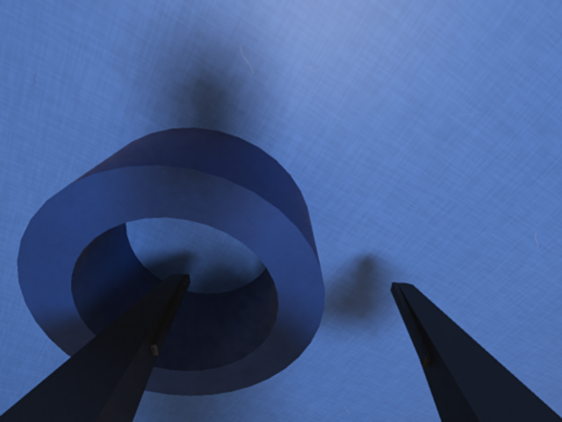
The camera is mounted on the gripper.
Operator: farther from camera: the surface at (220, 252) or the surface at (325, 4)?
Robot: The surface at (220, 252) is further.
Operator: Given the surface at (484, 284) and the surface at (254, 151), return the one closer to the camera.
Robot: The surface at (254, 151) is closest.
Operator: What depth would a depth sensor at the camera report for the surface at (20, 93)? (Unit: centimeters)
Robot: 12.7 cm from the camera.
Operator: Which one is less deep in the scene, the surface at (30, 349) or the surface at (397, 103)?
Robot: The surface at (397, 103) is the nearer one.
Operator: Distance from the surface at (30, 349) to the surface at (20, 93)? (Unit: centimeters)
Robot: I get 15.9 cm.
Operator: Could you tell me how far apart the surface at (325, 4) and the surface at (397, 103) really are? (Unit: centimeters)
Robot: The distance is about 4.8 cm.
